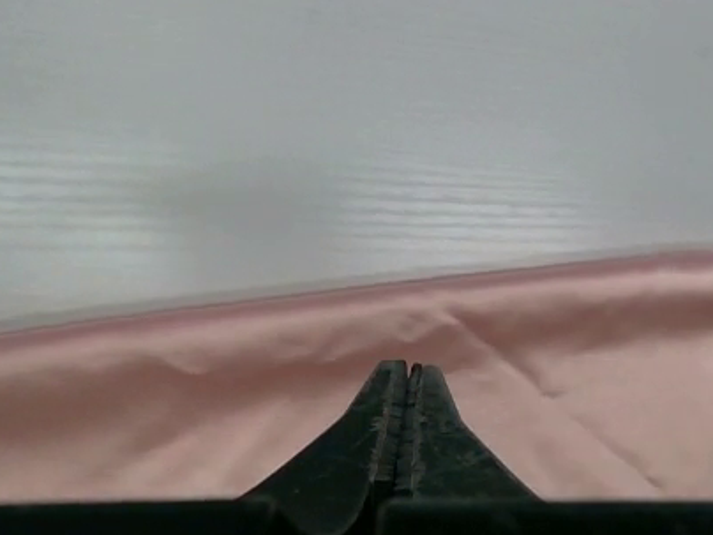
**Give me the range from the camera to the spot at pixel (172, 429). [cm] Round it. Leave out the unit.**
27

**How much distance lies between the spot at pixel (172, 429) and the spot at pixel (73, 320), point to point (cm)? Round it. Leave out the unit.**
5

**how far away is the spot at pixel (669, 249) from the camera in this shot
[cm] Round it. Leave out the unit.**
31

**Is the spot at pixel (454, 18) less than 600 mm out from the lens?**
yes

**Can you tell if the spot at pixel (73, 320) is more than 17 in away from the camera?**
no

